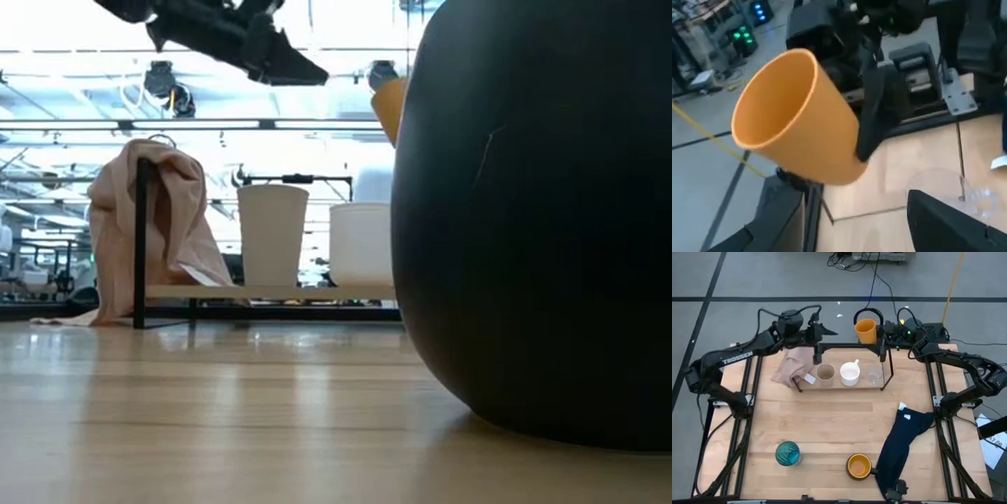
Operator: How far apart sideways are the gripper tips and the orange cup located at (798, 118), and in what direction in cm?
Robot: Maybe 2.9 cm left.
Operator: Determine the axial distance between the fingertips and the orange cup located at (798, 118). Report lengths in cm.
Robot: It's 6.4 cm.
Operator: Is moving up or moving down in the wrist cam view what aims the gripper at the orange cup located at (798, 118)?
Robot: Needs to go up.
